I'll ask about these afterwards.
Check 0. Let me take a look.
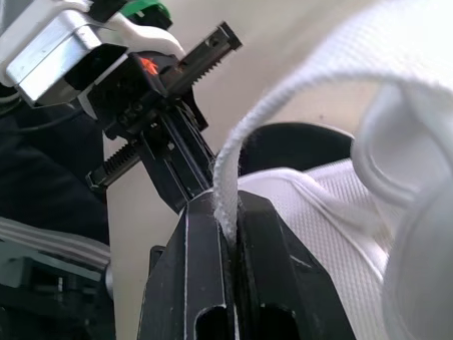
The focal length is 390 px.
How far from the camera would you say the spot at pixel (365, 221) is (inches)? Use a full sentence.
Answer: The distance from the camera to the spot at pixel (365, 221) is 6.0 inches.
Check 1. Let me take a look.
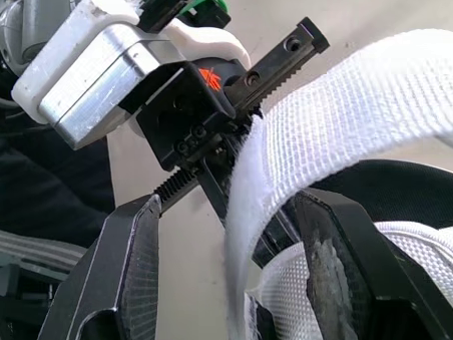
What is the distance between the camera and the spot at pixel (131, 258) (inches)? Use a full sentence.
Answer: In this image, the depth of the spot at pixel (131, 258) is roughly 2.8 inches.
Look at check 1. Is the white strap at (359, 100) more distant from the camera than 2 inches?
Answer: yes
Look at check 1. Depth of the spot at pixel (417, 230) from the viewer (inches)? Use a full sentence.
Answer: The spot at pixel (417, 230) has a depth from the camera of 4.5 inches.
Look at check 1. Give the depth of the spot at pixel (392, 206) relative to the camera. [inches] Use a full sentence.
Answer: The distance from the camera to the spot at pixel (392, 206) comes out to 6.3 inches.
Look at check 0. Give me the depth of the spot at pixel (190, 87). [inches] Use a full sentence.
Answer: The camera sees the spot at pixel (190, 87) at a depth of 7.6 inches.
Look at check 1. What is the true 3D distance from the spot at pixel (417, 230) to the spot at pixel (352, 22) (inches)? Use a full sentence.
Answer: Measured point to point, the spot at pixel (417, 230) and the spot at pixel (352, 22) are 6.1 inches apart.
